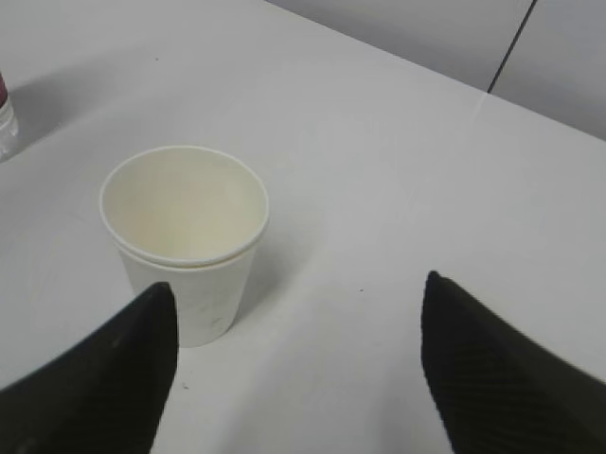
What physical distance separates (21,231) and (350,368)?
21.3cm

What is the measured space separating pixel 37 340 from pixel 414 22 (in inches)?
19.62

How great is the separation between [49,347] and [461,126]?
389mm

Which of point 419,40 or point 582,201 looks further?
point 419,40

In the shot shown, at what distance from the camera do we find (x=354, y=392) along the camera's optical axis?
247mm

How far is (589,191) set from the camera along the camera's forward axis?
0.414 metres

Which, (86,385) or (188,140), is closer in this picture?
(86,385)

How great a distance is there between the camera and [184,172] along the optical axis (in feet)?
0.756

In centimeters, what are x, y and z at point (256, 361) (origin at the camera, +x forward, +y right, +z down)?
(25.0, -2.6, 8.2)

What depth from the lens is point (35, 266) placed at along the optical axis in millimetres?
269

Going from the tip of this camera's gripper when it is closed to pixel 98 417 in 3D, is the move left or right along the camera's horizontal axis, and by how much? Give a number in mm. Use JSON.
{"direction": "left", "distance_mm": 31}

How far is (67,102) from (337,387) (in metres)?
0.307

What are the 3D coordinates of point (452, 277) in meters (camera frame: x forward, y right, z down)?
(0.315, 0.099, 0.046)

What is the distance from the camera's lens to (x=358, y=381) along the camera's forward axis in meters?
0.252

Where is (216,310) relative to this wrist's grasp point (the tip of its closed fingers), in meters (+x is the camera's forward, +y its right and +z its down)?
(0.104, -0.042, 0.023)

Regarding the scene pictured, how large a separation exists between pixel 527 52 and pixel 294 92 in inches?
10.61

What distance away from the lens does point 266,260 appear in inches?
11.81

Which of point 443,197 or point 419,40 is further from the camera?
point 419,40

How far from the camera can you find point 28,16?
18.29 inches

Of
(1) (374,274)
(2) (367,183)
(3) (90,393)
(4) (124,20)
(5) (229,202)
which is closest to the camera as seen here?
(3) (90,393)

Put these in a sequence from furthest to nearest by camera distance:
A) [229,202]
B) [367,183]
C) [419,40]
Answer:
1. [419,40]
2. [367,183]
3. [229,202]

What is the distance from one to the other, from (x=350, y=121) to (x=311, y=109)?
39mm

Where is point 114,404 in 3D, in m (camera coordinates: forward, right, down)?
(0.080, -0.033, 0.033)

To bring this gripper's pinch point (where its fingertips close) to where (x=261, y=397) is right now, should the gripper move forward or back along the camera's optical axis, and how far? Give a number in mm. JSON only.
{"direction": "forward", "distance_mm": 116}

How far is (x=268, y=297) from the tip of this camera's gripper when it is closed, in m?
0.162

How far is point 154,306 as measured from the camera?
100 millimetres

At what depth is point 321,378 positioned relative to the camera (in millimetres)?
249
